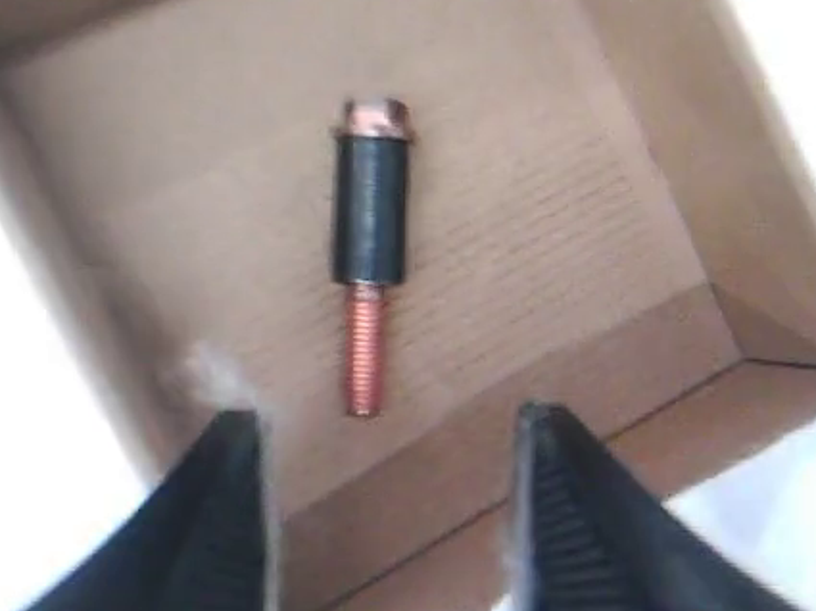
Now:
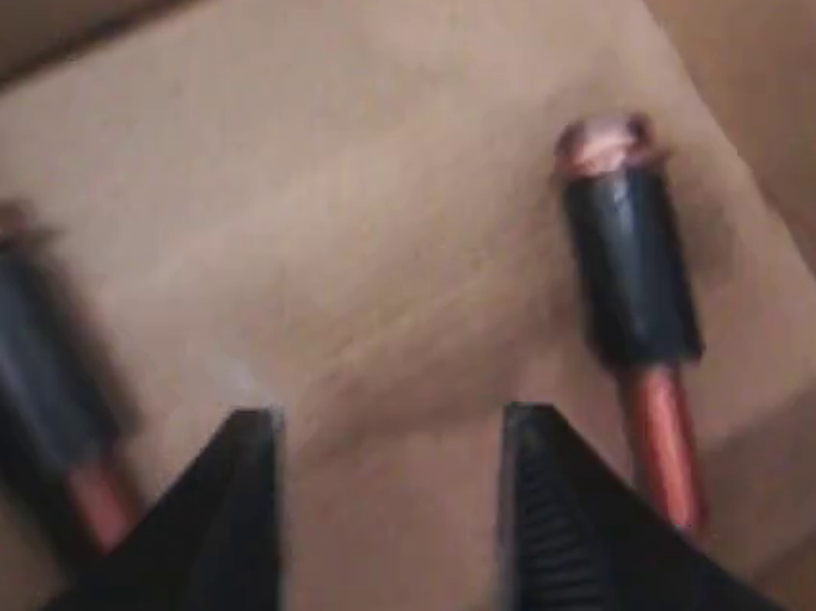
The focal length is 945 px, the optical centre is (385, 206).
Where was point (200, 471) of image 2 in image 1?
on the gripper
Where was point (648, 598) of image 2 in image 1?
on the gripper
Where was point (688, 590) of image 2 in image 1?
on the gripper
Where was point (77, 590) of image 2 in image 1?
on the gripper
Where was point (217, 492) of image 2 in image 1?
on the gripper
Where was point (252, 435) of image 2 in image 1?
on the gripper
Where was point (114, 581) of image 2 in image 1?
on the gripper
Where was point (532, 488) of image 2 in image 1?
on the gripper
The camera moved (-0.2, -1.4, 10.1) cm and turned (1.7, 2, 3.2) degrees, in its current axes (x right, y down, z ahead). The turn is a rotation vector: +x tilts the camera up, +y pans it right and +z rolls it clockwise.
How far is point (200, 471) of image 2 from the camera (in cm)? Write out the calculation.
Same point in image 1: it moves with the camera, so can't triangulate
Depth ≈ 9.7 cm
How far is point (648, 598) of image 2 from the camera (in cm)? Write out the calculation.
Same point in image 1: it moves with the camera, so can't triangulate
Depth ≈ 7.4 cm
